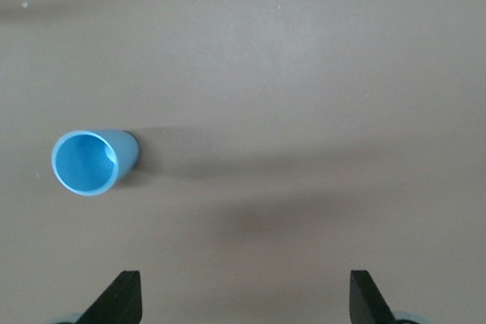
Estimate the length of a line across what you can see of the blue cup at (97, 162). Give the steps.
Actual span ≈ 10.3 cm
Endpoints: (51, 162), (135, 162)
Apparent span = 135 - 51 = 84 px
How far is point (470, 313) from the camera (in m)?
0.57
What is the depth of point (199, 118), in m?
0.52
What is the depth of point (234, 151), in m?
0.53
